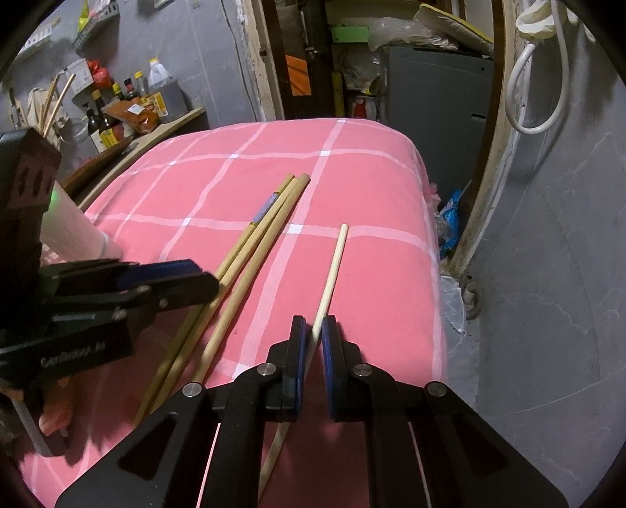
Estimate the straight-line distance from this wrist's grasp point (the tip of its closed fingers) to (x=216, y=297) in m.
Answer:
0.064

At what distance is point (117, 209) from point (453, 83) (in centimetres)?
109.9

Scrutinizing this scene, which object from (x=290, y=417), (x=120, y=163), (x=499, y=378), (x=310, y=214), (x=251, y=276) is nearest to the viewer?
(x=290, y=417)

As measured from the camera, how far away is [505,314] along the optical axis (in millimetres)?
592

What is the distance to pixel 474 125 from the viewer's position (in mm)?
721

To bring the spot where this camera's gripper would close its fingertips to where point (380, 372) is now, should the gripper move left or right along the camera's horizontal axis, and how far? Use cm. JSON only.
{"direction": "right", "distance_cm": 2.4}

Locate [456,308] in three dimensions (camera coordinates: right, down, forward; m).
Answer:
(0.596, 0.194, 0.846)

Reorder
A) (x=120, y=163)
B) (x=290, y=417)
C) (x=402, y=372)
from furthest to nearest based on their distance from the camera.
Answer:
(x=120, y=163) > (x=402, y=372) > (x=290, y=417)

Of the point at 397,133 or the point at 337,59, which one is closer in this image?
the point at 397,133

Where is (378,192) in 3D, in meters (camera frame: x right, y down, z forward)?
(0.054, -0.055, 0.182)

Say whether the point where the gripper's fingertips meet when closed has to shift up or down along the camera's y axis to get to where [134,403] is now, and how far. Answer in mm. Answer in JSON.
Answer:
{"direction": "down", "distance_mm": 57}

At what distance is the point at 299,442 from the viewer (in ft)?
0.296

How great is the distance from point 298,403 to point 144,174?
0.381 m

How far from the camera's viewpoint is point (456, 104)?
2.243 feet

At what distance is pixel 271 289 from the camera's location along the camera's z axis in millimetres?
145

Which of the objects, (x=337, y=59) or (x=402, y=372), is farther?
(x=337, y=59)

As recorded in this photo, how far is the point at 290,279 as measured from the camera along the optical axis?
14.7cm

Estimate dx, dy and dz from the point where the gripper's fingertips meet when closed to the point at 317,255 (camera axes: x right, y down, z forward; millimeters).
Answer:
(3, -40, 25)

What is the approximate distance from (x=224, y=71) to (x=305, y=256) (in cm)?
72.7

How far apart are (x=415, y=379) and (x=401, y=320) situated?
34mm

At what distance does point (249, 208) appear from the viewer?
19.4 cm

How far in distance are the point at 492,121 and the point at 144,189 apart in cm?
87.1

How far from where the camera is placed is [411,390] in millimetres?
70

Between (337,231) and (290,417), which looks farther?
(337,231)

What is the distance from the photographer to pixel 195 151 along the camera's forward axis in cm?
28.6

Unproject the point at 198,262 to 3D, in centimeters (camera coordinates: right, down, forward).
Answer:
(-8.5, 0.1, 16.9)

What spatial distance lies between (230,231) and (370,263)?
10.9 centimetres
